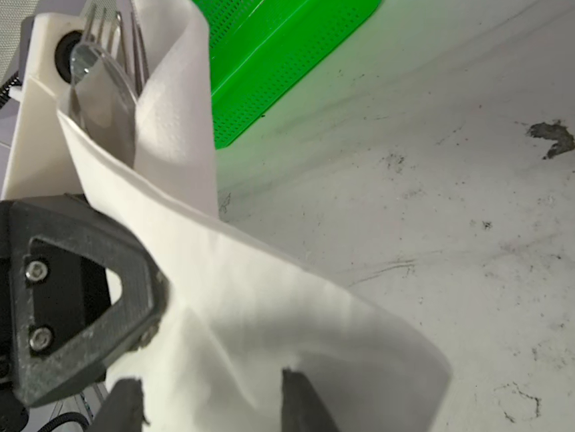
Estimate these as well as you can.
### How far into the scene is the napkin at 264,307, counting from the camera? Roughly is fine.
10 centimetres

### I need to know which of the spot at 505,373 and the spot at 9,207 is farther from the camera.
the spot at 505,373

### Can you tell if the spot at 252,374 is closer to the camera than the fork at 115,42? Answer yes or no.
yes

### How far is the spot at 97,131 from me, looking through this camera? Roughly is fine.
13 centimetres

